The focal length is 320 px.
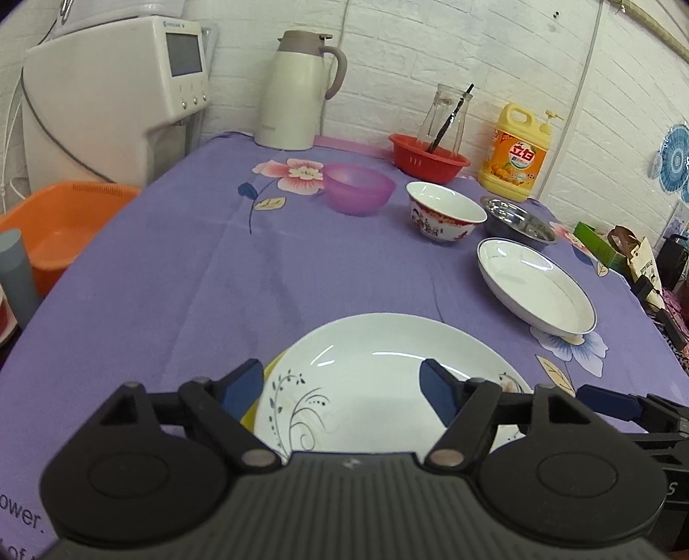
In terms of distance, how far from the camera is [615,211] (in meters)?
0.881

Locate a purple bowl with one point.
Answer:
(360, 188)

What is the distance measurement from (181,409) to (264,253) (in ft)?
0.762

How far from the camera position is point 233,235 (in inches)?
12.41

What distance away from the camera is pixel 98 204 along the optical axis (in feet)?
1.622

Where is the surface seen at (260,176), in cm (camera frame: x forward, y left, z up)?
(45.4, 14.4, 16.6)

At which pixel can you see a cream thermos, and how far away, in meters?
(295, 91), 0.535 meters

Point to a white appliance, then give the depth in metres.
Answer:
(116, 86), 0.378 metres

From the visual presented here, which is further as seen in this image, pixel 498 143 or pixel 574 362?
pixel 498 143

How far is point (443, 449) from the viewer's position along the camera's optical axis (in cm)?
6.3

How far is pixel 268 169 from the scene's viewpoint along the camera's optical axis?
1.591 feet

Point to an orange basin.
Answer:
[60, 220]

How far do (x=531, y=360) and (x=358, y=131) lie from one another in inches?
25.90

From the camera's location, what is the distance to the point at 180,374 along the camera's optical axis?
0.179 m

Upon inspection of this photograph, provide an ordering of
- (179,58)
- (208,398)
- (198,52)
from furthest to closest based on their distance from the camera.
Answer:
(198,52) > (179,58) > (208,398)

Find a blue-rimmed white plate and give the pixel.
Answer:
(538,289)

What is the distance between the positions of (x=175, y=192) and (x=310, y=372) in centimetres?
32.5

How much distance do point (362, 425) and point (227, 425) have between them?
0.127 m

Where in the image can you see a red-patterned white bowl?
(444, 216)

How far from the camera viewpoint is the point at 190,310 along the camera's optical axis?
8.79 inches

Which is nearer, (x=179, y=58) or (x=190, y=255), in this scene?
(x=190, y=255)

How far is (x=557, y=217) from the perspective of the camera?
89.7 centimetres

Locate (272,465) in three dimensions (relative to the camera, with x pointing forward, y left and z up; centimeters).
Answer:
(5.7, 1.7, -3.7)
